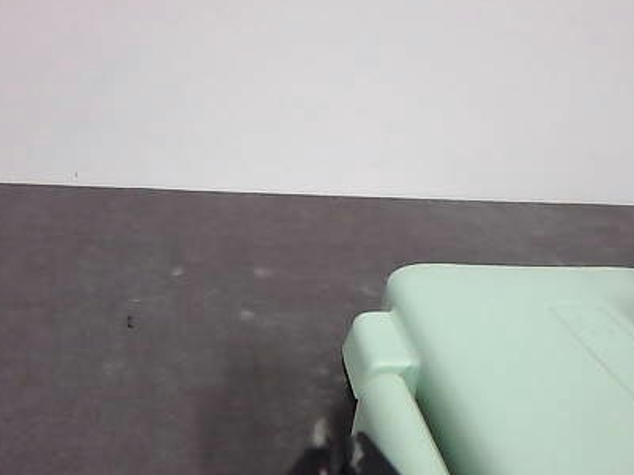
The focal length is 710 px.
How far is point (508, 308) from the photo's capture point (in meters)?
0.326

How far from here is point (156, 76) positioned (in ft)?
2.203

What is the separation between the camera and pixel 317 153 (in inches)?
28.60

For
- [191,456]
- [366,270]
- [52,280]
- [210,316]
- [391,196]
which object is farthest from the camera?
[391,196]

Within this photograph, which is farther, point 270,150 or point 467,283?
point 270,150

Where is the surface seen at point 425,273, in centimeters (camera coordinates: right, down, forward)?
(5.4, 1.8, 35.3)

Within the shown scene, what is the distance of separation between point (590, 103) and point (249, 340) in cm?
48.7

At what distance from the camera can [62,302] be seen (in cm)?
48.0

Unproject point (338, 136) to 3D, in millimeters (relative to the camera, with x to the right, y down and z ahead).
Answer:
(21, -101, 724)

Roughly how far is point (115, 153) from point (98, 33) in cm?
10.7

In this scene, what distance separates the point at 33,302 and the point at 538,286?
32.2 centimetres

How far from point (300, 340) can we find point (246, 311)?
52 mm

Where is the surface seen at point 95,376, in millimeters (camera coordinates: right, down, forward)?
(-124, 78, 402)

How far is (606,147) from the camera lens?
2.540 feet

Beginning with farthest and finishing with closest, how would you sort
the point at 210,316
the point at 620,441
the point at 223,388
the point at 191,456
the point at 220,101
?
the point at 220,101 → the point at 210,316 → the point at 223,388 → the point at 191,456 → the point at 620,441

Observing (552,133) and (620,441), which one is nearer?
(620,441)

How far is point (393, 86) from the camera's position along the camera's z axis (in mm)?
711

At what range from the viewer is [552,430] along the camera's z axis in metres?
0.239

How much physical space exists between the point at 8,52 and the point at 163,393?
397mm

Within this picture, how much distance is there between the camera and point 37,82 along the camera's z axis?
2.161 ft

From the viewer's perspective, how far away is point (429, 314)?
0.314 metres

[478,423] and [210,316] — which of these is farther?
[210,316]

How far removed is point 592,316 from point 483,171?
0.456 meters
